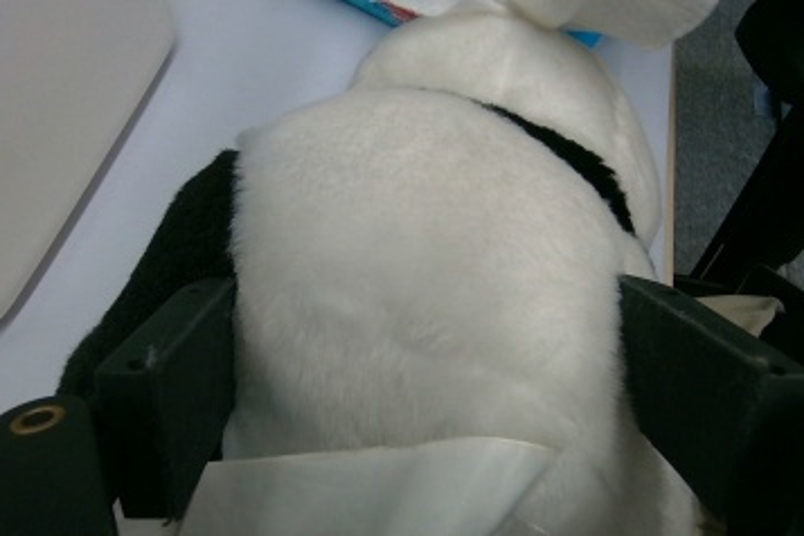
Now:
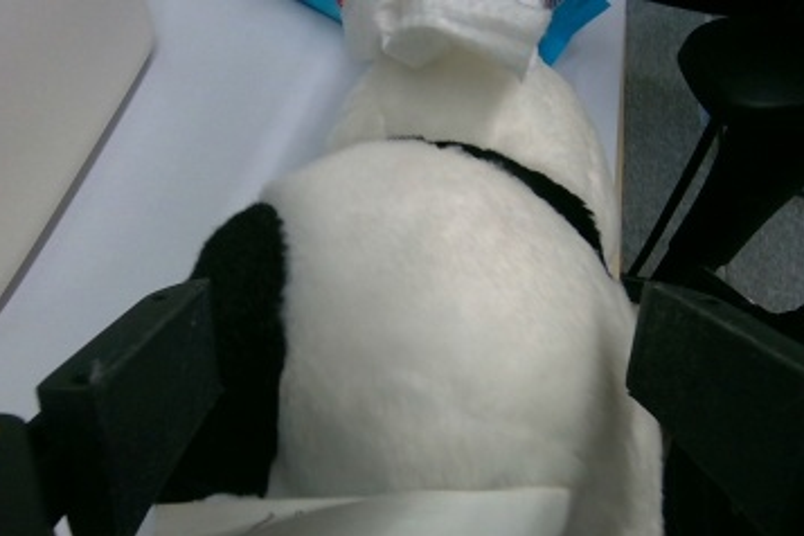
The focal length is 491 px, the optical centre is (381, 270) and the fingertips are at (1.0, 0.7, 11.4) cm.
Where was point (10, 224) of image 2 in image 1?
[23, 226]
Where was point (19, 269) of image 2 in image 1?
[34, 272]
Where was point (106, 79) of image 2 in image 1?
[124, 76]
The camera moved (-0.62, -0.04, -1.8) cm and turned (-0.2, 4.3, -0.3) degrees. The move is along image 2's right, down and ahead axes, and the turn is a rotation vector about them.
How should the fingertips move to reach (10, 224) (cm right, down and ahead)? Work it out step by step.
In image 1: (23, 226)
Lens distortion: small
Corrected for the turn = (23, 226) rotated by (0.2, -4.3, 0.3) degrees = (-37, 219)
Disparity in x = -37 - 10 = -47 px
Pixels from centre = -37 - 381 = -418 px
Depth = (focal length * move right - pixels from centre * move ahead) / disparity = (491 * (-0.62) - (-418) * (-1.8)) / (-47) = (-304.42 - 752.4) / (-47) = -1056.82 / (-47) = 22.5 cm
Right of the camera: about -17.2 cm
Down from the camera: about -2.2 cm
From the fingertips = (right, down, depth) - fingertips = (-17.2, -2.2, 22.5) - (1.0, 0.7, 11.4) = (-18.2, -2.9, 11.1) cm
If I closed now, would that point be between the fingertips? no
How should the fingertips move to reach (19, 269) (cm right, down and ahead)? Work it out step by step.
In image 1: (34, 272)
Lens distortion: small
Corrected for the turn = (34, 272) rotated by (0.2, -4.3, 0.3) degrees = (-24, 268)
Disparity in x = -24 - 19 = -43 px
Pixels from centre = -24 - 381 = -405 px
Depth = (focal length * move right - pixels from centre * move ahead) / disparity = (491 * (-0.62) - (-405) * (-1.8)) / (-43) = (-304.42 - 729) / (-43) = -1033.42 / (-43) = 24.0 cm
Right of the camera: about -17.9 cm
Down from the camera: about -0.1 cm
From the fingertips = (right, down, depth) - fingertips = (-17.9, -0.1, 24.0) - (1.0, 0.7, 11.4) = (-18.9, -0.8, 12.6) cm
If I closed now, would that point be between the fingertips? no
